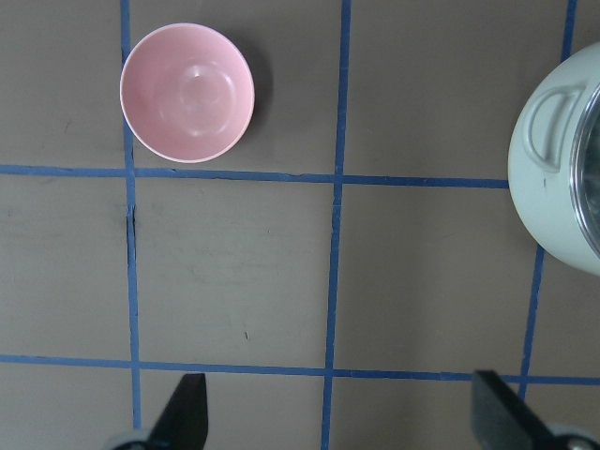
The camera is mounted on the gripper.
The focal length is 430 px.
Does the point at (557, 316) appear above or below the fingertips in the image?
Above.
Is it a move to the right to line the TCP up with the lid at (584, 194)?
Yes.
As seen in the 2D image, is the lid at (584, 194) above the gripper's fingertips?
Yes.
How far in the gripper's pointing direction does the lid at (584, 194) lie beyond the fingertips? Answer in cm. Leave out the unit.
21.7
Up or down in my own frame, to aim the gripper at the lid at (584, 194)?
up
